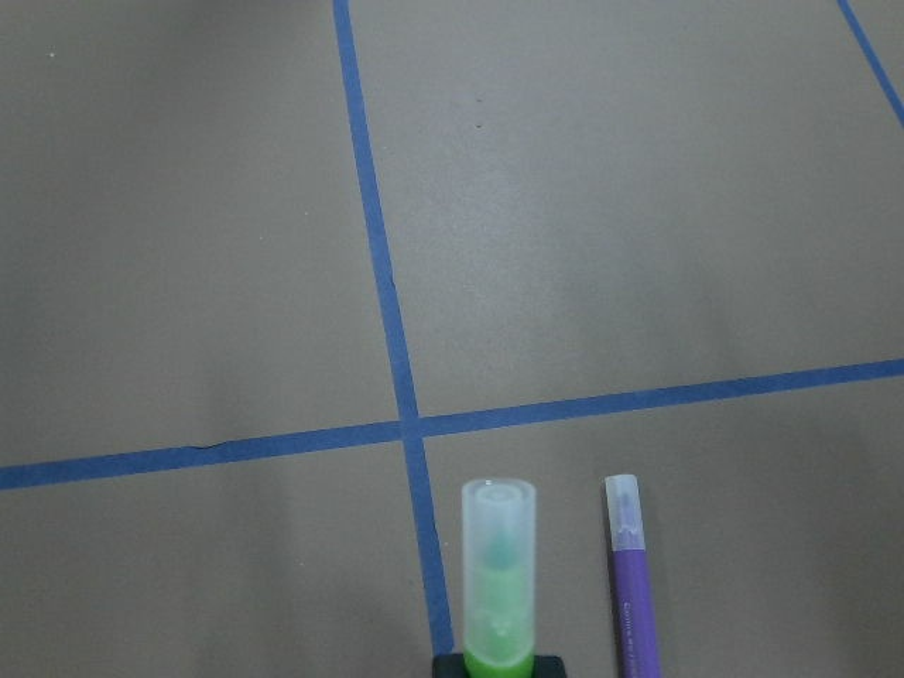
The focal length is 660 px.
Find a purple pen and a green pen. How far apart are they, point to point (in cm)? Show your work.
Purple pen: at (623, 497), depth ≈ 32.0 cm
Green pen: at (497, 504), depth ≈ 15.7 cm
Offset in the image plane ≈ 8.2 cm
Depth offset = 32.0 - 15.7 = 16.3 cm
Straight-line distance = √(offset in the image plane² + depth offset²) = √(8.2² + 16.3²) = 18.2 cm
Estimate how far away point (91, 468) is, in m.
0.296
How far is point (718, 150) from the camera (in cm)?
43.4
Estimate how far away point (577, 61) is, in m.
0.445
